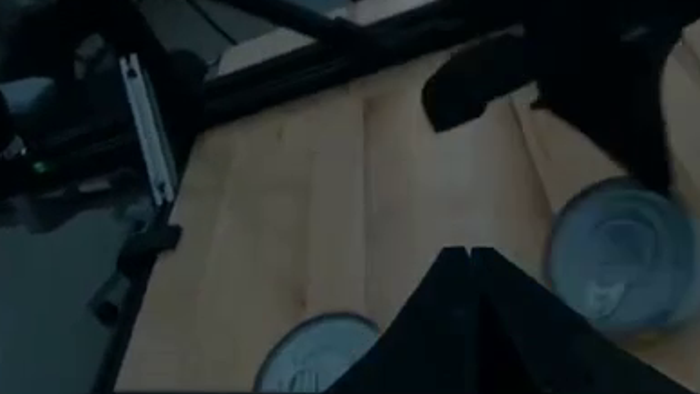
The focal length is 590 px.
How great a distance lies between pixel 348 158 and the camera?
533mm

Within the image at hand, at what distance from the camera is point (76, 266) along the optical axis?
6.674 feet

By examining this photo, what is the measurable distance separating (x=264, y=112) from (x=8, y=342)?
164.3cm

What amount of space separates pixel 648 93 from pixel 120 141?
1.882 ft

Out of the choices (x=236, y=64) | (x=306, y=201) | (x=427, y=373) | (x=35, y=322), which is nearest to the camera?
(x=427, y=373)

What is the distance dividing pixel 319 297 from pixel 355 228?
64 millimetres

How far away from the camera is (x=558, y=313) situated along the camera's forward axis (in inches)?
2.94

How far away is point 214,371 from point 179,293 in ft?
0.309

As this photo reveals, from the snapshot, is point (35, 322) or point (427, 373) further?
point (35, 322)

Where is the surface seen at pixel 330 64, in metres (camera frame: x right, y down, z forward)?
(-0.020, -0.143, 0.633)

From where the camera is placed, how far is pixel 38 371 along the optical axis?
5.721 ft

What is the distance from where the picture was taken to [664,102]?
424mm

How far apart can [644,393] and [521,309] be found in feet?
0.077

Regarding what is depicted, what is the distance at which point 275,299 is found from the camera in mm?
445

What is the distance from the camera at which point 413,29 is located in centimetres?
60.8

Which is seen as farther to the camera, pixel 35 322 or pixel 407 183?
pixel 35 322

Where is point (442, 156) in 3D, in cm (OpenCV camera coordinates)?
(7.7, -3.4, 48.2)

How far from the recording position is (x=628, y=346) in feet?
1.017

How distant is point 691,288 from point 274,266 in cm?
29.8

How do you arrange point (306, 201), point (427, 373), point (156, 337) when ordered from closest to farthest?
point (427, 373) < point (156, 337) < point (306, 201)

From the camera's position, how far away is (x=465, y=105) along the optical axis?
0.866ft

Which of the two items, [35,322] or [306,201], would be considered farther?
[35,322]

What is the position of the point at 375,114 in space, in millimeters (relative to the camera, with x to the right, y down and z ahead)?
(25, -79, 563)
